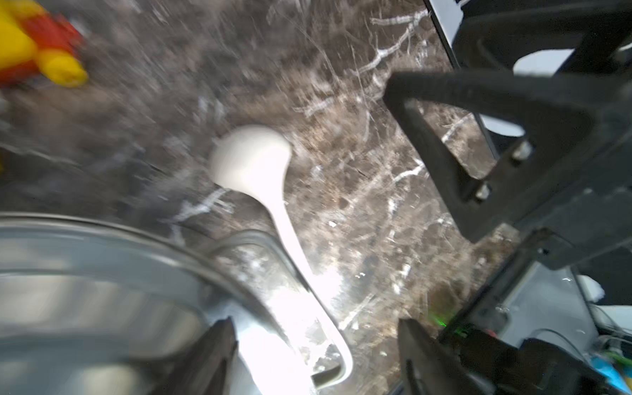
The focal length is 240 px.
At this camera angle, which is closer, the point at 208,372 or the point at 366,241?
the point at 208,372

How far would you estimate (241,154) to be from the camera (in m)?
0.23

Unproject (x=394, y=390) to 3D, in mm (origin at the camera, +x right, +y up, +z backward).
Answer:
(110, -254, -338)

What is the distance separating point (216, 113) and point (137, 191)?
4.49 inches

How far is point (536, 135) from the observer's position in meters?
0.07

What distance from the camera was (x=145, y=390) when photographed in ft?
0.34

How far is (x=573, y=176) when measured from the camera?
0.230 feet

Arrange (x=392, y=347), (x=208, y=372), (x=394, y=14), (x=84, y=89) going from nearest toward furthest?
(x=208, y=372) < (x=84, y=89) < (x=392, y=347) < (x=394, y=14)

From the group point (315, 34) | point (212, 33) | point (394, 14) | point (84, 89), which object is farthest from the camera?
point (394, 14)

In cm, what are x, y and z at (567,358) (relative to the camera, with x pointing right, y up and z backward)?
(27.5, -16.4, -26.2)

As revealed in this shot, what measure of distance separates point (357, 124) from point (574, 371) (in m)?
0.35

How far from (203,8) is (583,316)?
2.712 feet

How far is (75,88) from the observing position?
0.23m

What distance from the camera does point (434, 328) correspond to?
1.198ft

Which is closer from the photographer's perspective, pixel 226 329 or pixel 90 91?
pixel 226 329

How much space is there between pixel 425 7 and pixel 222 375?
51.1 cm

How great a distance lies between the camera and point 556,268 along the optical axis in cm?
10.0

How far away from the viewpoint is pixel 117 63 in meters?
0.24

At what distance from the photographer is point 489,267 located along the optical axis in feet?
1.34

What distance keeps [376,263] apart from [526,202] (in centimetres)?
26.7

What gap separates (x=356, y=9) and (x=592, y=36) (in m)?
0.30

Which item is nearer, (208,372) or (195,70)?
(208,372)

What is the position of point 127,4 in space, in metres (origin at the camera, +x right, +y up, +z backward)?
(-0.201, 0.193, -0.250)
